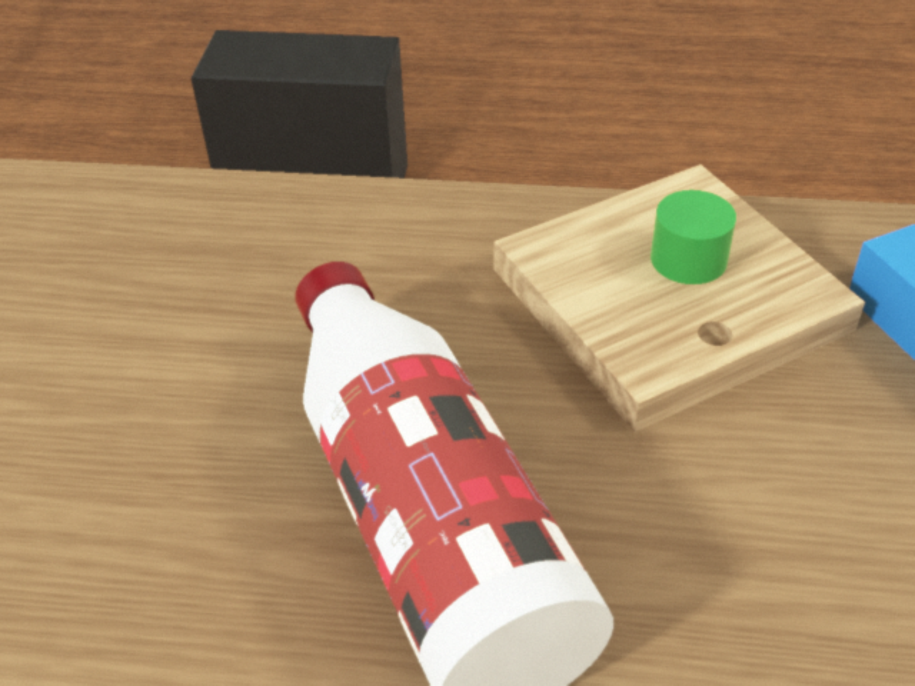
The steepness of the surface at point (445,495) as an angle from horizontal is 11°.
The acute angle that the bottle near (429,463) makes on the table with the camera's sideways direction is 66°.
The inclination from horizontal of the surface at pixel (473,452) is 20°.
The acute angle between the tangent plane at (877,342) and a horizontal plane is 0°.
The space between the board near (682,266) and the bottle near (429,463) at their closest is 2 inches.
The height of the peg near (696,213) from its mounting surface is 1 inch.
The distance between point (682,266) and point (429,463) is 7 inches.
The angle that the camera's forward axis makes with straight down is 45°.
